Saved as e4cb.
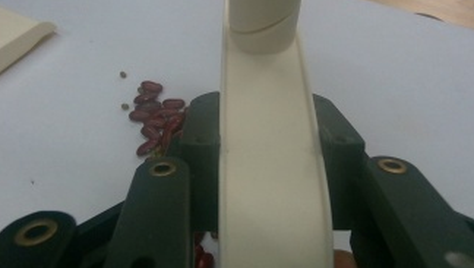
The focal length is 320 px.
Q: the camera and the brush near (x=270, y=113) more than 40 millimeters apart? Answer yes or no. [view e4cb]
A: yes
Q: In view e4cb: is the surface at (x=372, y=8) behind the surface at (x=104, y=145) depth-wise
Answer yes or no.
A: yes
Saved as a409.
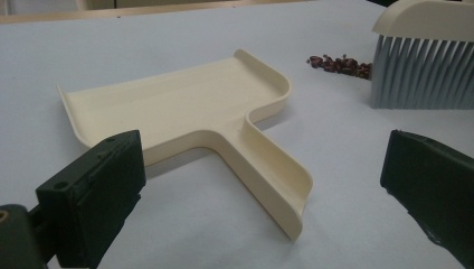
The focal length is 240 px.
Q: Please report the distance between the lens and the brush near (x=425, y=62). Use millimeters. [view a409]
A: That's 227 millimeters.
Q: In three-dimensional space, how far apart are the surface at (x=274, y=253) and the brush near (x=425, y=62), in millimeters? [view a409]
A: Around 230 millimeters, point to point.
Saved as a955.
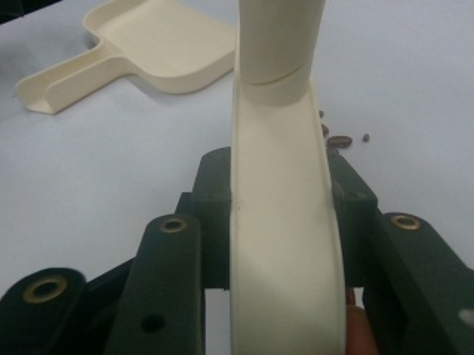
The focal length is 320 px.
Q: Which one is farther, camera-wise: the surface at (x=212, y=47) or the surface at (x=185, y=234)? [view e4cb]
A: The surface at (x=212, y=47) is further away.
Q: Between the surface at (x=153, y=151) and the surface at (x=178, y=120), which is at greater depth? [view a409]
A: My answer is the surface at (x=178, y=120).
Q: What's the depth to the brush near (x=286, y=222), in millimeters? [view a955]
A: Depth: 77 millimeters.
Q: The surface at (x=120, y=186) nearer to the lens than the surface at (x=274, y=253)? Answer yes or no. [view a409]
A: yes
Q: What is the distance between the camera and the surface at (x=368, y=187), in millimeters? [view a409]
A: About 165 millimeters.
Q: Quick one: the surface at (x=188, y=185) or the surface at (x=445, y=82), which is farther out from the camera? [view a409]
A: I think the surface at (x=445, y=82).
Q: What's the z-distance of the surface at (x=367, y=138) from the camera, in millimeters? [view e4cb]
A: The depth is 203 millimeters.
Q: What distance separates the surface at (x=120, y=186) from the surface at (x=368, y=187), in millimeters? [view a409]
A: Close to 156 millimeters.
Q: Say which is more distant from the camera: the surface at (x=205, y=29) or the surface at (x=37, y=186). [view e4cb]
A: The surface at (x=205, y=29) lies farther out.
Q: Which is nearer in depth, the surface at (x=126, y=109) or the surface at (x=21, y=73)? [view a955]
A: the surface at (x=126, y=109)
